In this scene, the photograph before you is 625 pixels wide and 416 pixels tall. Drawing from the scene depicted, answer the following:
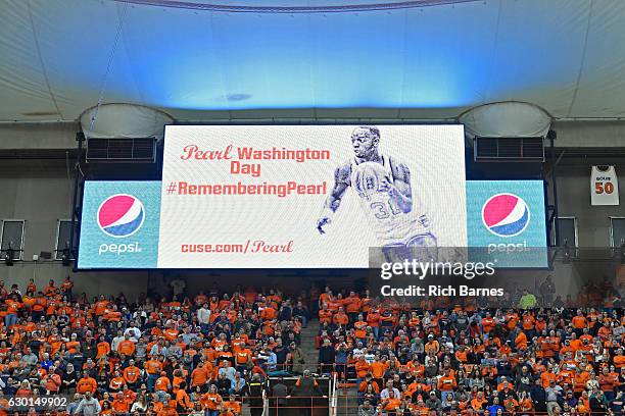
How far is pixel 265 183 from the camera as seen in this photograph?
29.0 metres

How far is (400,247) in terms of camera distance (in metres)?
28.1

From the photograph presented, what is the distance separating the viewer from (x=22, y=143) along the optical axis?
31719 millimetres

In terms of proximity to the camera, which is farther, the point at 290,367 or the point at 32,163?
the point at 32,163

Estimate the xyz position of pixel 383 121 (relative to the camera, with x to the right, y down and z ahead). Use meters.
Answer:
(2.50, -3.04, 31.09)

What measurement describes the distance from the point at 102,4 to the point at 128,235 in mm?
7409

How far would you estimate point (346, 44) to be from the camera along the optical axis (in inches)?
1110

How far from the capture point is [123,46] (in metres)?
28.5

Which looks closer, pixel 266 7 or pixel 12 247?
pixel 266 7

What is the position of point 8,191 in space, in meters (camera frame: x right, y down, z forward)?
(-11.43, -0.63, 33.22)

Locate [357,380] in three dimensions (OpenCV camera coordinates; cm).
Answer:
(118, 448, 2284)

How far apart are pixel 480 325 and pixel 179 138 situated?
38.2 feet

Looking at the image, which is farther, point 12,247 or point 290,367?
point 12,247

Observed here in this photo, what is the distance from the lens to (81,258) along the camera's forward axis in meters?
28.9

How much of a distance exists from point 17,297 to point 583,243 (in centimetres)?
1965

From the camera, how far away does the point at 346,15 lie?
90.6ft

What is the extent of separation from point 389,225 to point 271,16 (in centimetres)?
763

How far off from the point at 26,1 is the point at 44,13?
0.64 metres

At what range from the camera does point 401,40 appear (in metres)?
28.1

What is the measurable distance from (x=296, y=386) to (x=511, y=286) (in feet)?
35.6

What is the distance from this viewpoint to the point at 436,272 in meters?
27.3
